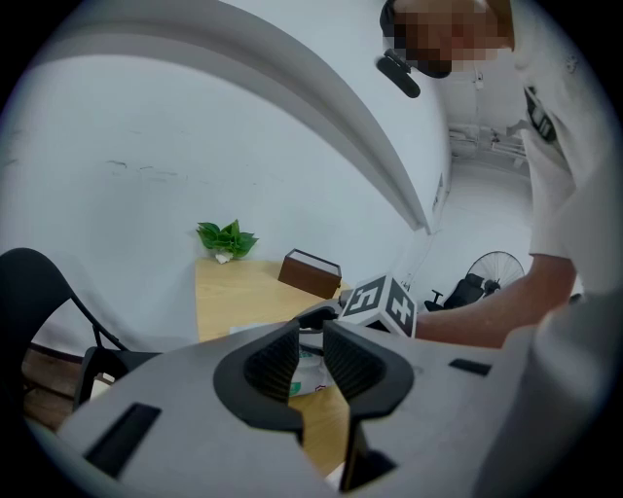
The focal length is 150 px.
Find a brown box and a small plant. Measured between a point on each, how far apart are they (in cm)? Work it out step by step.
Brown box: pixel (306, 272), depth ≈ 49.0 cm
Small plant: pixel (228, 242), depth ≈ 43.8 cm
Difference across the image ≈ 27.0 cm
Depth difference = 49.0 − 43.8 = 5.2 cm
Distance = √(difference across the image² + depth difference²) = √(27.0² + 5.2²) = 27.5 cm
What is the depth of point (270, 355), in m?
0.07
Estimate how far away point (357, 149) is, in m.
0.72
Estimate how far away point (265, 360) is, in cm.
6.9
